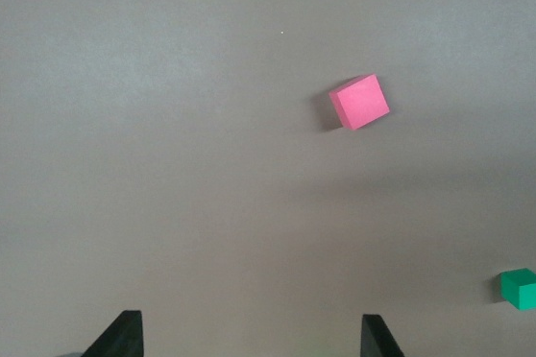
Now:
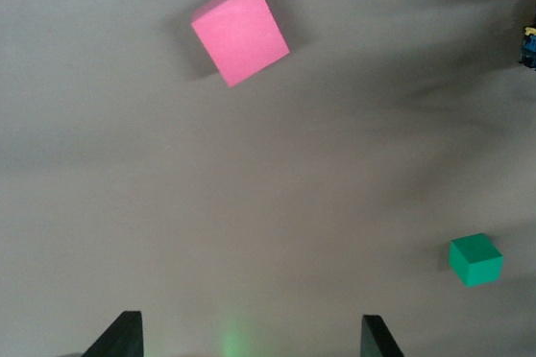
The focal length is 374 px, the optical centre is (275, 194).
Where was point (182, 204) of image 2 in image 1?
[298, 221]
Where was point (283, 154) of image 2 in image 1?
[373, 188]
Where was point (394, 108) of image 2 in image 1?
[449, 159]
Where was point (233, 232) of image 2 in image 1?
[331, 248]
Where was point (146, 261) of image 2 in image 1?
[263, 268]
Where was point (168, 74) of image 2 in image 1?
[307, 128]
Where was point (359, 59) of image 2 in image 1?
[426, 124]
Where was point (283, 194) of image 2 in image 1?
[371, 219]
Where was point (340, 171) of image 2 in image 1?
[412, 203]
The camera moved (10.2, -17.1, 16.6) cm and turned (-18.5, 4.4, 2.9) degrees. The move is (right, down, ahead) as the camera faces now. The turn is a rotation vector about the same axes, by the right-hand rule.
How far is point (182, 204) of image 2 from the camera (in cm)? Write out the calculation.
In image 1: (298, 221)
Lens distortion: small
Without the rotation = (298, 221) rotated by (18.5, -4.4, -2.9) degrees = (267, 98)
Parallax in y = 98 - 204 = -106 px
Pixels from centre = 98 - 194 = -96 px
Depth = (focal length · move down - pixels from centre · move ahead) / parallax = (374 · (-17.1) - (-96) · 16.6) / (-106) = (-6395.4 - (-1593.6)) / (-106) = -4801.8 / (-106) = 45.3 cm
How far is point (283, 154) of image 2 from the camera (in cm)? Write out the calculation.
In image 1: (373, 188)
Lens distortion: small
Without the rotation = (373, 188) rotated by (18.5, -4.4, -2.9) degrees = (344, 59)
Parallax in y = 59 - 154 = -95 px
Pixels from centre = 59 - 194 = -135 px
Depth = (focal length · move down - pixels from centre · move ahead) / parallax = (374 · (-17.1) - (-135) · 16.6) / (-95) = (-6395.4 - (-2241)) / (-95) = -4154.4 / (-95) = 43.7 cm
